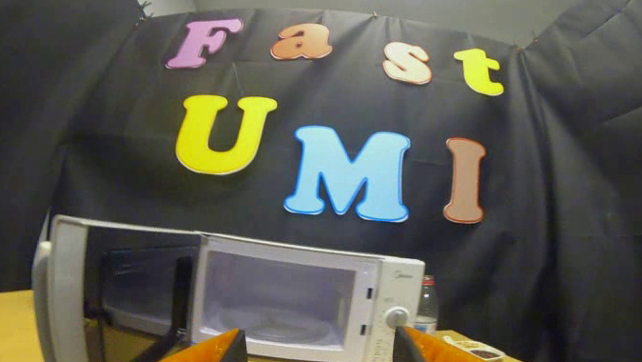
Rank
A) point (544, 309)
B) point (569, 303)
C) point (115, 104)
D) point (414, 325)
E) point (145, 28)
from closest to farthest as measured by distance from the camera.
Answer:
point (414, 325) → point (569, 303) → point (544, 309) → point (115, 104) → point (145, 28)

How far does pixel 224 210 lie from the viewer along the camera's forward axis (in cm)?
84.4

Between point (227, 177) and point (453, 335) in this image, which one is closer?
point (453, 335)

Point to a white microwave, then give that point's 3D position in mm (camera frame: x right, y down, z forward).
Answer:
(361,303), at (69, 232, 478)

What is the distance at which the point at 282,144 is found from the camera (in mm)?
902

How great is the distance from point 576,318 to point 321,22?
4.810 ft

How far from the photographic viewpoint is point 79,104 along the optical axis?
2.839ft

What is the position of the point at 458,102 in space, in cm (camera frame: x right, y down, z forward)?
(47.1, -32.1, 97.5)

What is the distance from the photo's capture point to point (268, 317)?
53.9 cm

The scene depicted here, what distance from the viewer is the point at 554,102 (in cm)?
88.6

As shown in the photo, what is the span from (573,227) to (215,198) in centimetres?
104.8

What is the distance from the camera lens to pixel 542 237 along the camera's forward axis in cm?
77.0

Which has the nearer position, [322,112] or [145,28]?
[322,112]

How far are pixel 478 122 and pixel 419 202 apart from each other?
1.335 ft

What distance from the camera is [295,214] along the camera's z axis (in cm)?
83.7

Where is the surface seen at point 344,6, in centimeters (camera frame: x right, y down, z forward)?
(19.8, -173.1, 228.0)

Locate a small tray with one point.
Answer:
(477,349)

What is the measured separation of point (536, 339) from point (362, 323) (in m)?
0.665

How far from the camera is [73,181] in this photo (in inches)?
32.37

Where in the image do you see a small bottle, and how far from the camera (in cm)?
[428, 305], 48.2 cm
